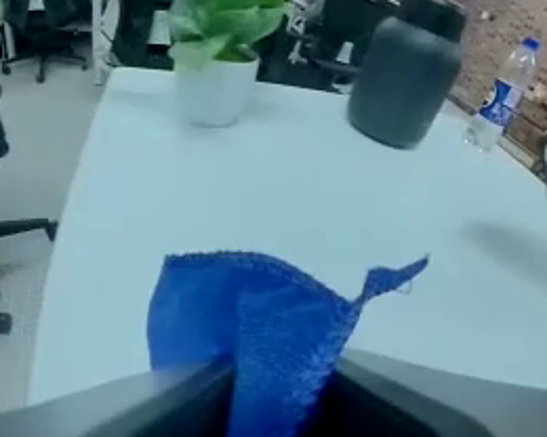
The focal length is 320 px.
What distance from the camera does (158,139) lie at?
12.70 inches

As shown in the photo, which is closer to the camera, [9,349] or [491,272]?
[491,272]

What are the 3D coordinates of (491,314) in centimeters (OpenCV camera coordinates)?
(20.0, 9.1, 25.8)

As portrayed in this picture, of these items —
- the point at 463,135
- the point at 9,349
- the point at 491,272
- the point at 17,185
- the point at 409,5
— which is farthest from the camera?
the point at 17,185

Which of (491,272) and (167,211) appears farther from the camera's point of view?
(491,272)

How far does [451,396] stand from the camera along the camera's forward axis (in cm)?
7.2

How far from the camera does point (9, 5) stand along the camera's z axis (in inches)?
56.81

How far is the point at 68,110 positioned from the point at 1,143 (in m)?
1.321

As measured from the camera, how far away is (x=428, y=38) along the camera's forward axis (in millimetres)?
362

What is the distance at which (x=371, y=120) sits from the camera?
45.2 cm

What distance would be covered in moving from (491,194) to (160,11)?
1.458 metres

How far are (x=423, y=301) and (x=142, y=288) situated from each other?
21.9cm

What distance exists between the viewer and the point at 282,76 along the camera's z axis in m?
1.395

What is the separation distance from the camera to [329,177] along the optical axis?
355mm

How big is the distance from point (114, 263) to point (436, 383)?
198mm

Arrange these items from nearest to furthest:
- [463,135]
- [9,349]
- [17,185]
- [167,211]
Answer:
[167,211] → [463,135] → [9,349] → [17,185]

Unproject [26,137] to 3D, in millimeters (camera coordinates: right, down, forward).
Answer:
(-1352, -420, 1428)

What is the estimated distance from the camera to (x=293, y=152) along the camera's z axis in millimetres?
377

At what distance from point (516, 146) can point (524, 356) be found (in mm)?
4003

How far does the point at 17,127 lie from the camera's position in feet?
4.808

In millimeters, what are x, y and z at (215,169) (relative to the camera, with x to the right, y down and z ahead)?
(-58, -49, 311)

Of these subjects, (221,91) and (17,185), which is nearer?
(221,91)

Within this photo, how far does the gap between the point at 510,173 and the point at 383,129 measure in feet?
1.061
